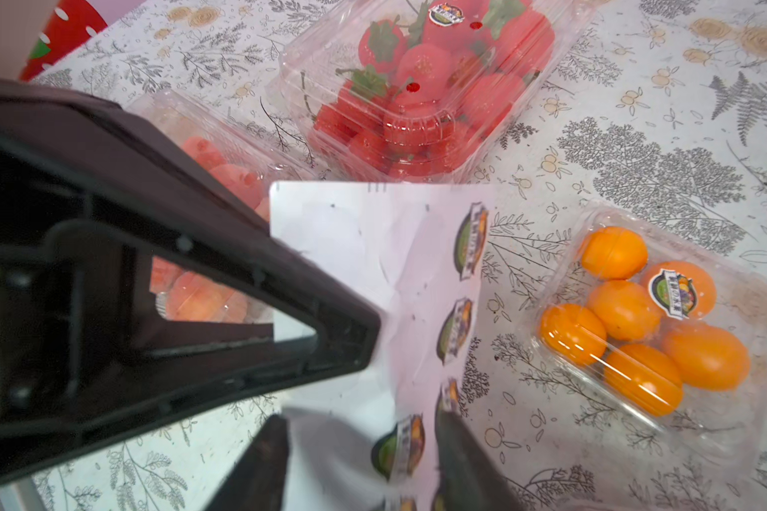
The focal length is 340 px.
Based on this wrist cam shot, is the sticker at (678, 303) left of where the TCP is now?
No
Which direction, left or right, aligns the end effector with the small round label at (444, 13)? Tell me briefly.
Right, I think.
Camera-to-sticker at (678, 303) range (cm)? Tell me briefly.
Around 17.0 centimetres.
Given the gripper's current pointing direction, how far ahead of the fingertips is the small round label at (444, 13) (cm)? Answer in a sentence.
The small round label at (444, 13) is 19.6 centimetres ahead.
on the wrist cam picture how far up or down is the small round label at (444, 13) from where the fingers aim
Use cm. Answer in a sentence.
Moving 11.5 centimetres up aligns it.
